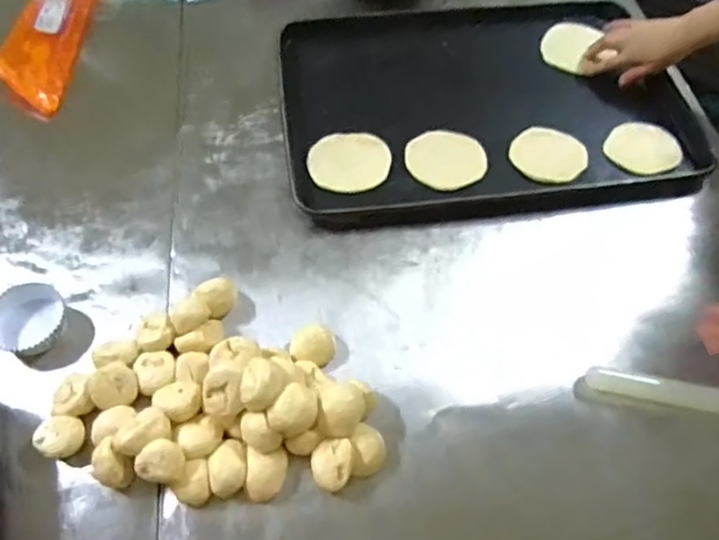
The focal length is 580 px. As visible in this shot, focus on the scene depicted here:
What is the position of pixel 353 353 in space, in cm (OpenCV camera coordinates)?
(-0.7, 9.7, 66.9)

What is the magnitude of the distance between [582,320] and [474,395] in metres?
0.16

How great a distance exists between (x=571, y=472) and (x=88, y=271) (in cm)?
60.0

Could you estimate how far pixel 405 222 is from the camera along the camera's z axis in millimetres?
770

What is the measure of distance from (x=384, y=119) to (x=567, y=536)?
2.136ft

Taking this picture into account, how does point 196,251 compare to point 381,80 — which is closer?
point 196,251

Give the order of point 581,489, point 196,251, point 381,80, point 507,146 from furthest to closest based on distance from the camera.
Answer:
point 381,80 → point 507,146 → point 196,251 → point 581,489

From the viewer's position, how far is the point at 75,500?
1.876 feet

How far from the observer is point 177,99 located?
0.88m

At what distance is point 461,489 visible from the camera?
59.4 cm

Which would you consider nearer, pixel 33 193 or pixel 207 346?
pixel 207 346

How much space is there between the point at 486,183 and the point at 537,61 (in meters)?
0.27

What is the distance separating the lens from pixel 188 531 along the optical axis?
0.56 m

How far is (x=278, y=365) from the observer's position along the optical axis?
600 mm

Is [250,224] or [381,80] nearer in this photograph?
[250,224]

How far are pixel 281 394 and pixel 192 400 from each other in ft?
0.32

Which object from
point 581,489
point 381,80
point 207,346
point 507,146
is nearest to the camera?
point 581,489

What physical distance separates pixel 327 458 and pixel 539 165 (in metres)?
0.50

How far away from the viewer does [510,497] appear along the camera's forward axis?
585mm

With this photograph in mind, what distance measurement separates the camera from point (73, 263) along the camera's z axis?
721 millimetres

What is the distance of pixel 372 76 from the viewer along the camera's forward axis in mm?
941

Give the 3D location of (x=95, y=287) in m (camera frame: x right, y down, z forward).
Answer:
(-0.322, 0.021, 0.704)

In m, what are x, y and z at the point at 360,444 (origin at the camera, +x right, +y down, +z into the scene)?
(0.001, 0.177, 0.589)
